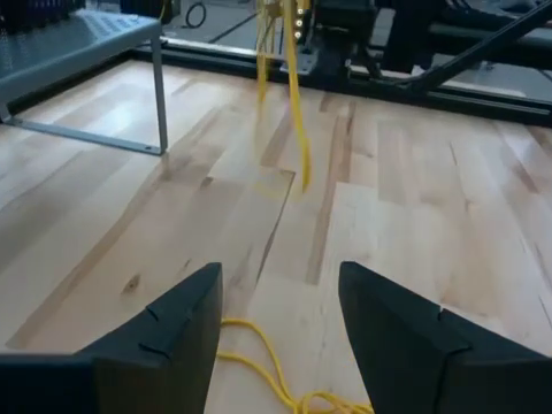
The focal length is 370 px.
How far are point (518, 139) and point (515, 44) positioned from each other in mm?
474

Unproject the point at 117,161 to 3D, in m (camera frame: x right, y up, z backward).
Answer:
(-0.168, 0.048, -0.384)

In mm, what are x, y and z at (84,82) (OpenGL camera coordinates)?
(-296, 193, -555)

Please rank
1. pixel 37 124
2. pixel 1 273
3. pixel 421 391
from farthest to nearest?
1. pixel 37 124
2. pixel 1 273
3. pixel 421 391

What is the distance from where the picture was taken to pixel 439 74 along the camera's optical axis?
59.3cm

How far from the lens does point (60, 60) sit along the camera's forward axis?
8.88 inches

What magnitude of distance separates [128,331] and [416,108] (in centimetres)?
62.2

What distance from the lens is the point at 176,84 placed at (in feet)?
1.92

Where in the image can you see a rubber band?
(294,104)

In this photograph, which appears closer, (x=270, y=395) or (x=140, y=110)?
(x=270, y=395)

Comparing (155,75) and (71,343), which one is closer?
(71,343)

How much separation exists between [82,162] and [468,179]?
42.5 cm

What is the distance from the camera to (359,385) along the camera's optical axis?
0.22 meters

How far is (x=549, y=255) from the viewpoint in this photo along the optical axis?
339mm

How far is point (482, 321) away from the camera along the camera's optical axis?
27.0 cm

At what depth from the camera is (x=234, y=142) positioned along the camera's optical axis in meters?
0.45

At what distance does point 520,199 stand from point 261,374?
349 mm

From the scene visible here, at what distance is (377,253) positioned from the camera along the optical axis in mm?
315
